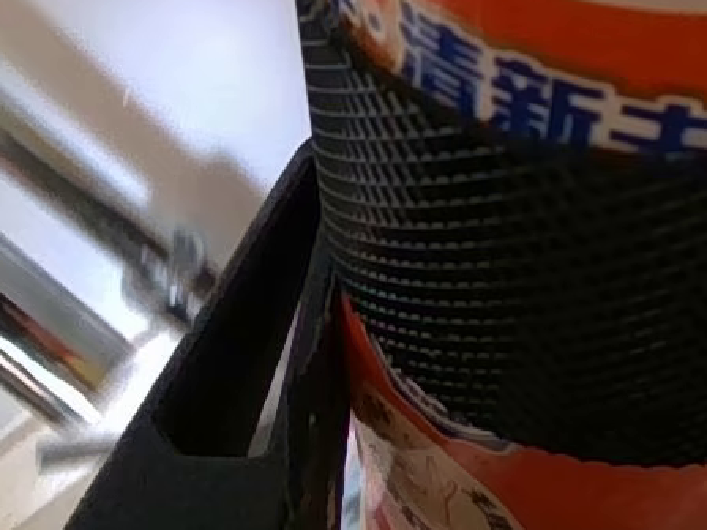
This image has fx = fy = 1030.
measured depth of the surface at (199,254): 44.2 cm
Euclidean distance the surface at (38,339) to the surface at (78,21): 24.8 cm
the surface at (152,142) depth (from camera): 45.9 cm
